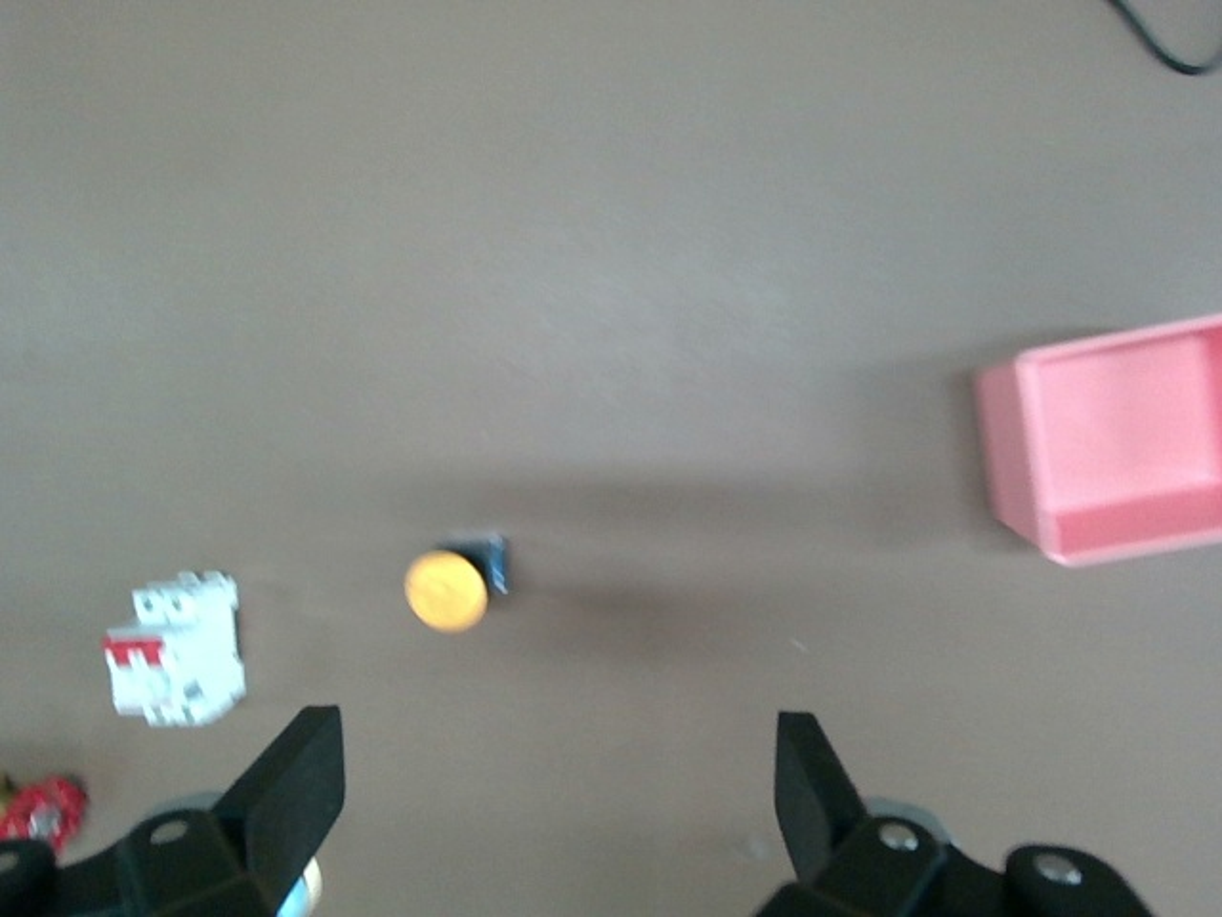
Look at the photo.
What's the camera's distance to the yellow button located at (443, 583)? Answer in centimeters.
37.7 cm
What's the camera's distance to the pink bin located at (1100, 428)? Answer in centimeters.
43.2 cm
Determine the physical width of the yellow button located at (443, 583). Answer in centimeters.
4.5 cm
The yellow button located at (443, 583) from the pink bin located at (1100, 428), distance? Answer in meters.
0.387 m
